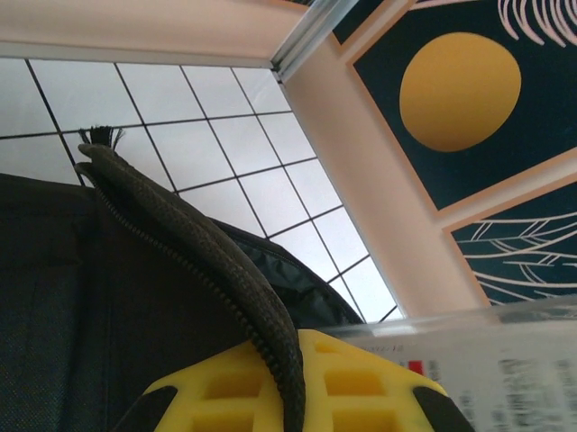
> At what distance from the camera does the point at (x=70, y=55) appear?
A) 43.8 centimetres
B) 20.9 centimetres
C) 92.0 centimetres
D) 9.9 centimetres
A
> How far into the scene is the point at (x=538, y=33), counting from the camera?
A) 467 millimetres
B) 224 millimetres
A
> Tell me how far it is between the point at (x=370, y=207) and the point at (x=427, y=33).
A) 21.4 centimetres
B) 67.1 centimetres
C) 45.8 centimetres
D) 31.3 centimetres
D
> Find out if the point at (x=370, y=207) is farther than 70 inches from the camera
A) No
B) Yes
A
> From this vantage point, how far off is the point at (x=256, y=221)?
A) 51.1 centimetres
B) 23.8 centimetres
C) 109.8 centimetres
A
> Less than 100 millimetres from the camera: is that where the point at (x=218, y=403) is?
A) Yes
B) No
A
